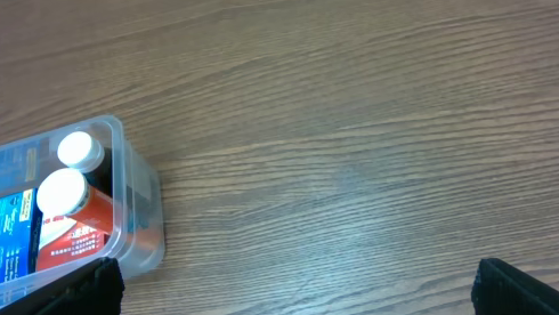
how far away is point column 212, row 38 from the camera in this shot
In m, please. ~0.500 m
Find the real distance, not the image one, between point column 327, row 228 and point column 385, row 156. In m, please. ~0.095 m
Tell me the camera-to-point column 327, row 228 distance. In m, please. ~0.360 m
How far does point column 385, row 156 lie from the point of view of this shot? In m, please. ~0.380 m
